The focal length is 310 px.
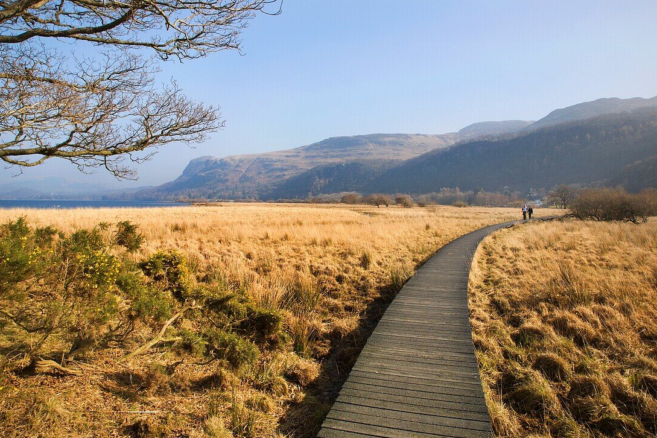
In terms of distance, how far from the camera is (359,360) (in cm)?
439

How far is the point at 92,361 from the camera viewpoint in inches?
164

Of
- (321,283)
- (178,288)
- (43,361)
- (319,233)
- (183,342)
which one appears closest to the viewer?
(43,361)

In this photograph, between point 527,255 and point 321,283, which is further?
point 527,255

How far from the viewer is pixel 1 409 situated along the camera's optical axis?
2964 millimetres

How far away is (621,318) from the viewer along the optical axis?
576 cm

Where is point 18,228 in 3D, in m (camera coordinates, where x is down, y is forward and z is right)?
(0.18, 5.33, -5.34)

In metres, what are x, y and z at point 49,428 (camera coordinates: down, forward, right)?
(2.03, 3.00, -2.71)

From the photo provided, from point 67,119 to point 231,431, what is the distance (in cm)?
472

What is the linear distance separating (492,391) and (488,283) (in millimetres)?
4999

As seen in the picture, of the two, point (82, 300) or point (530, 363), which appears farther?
point (530, 363)

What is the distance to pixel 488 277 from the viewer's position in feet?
30.3

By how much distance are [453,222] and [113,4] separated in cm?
2580

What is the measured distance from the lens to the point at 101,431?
3.20 meters

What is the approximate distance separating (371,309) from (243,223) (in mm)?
12866

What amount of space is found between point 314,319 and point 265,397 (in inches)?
101

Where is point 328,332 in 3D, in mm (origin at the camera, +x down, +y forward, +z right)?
(2354, 6395, 1)

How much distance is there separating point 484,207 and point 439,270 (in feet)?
230

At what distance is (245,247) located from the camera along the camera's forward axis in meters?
11.6

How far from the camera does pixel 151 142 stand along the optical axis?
5357 mm

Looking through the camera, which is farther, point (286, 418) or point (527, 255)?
point (527, 255)

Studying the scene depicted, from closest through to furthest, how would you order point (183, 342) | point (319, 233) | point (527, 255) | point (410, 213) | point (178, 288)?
point (183, 342) < point (178, 288) < point (527, 255) < point (319, 233) < point (410, 213)

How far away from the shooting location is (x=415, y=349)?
182 inches
